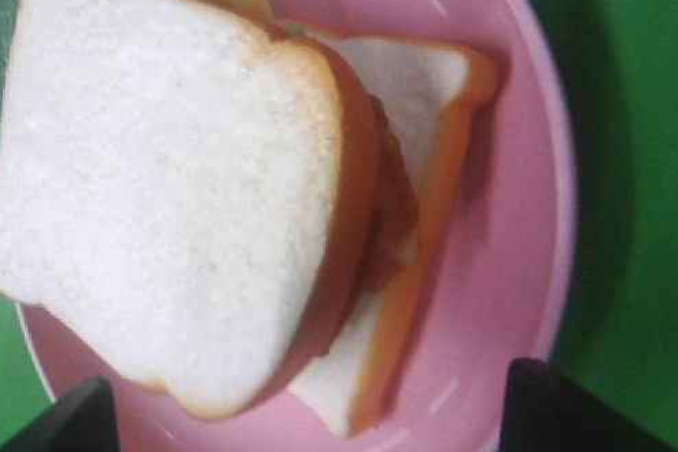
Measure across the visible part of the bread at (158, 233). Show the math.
Physical size: about 10.1 cm
Endpoints: (121, 374), (218, 9)
Size in the image = sqrt((218 - 121)^2 + (374 - 9)^2) = 378 px
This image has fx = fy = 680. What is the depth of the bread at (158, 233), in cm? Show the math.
Depth = focal length * physical size / size in the image = 680 * 10.1 / 378 = 18.2 cm
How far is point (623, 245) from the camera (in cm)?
16.5
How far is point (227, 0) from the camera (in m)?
0.190
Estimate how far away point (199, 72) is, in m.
0.172
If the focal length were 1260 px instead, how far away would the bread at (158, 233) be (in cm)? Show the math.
Depth = focal length * physical size / size in the image = 1260 * 10.1 / 378 = 33.7 cm
